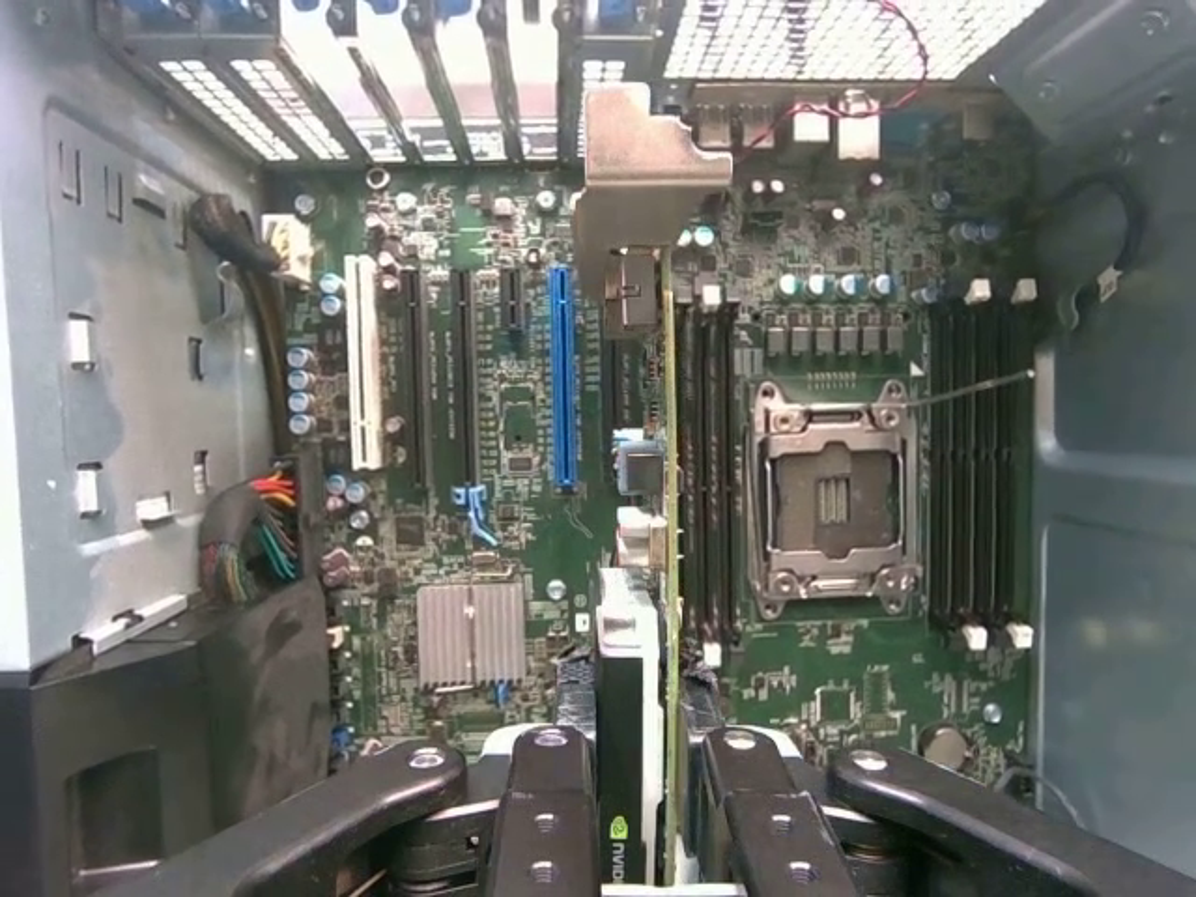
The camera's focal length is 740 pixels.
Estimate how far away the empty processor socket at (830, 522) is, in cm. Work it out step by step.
Actual span ≈ 8.4 cm
Opposite edges: (829, 405), (832, 597)
Span in pixels = sqrt((832 - 829)^2 + (597 - 405)^2) = 192 px
Depth = focal length * actual span / span in pixels = 740 * 8.4 / 192 = 32.4 cm
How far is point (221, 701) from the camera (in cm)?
20.7
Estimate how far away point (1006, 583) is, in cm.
32.3
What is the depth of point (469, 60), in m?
0.217
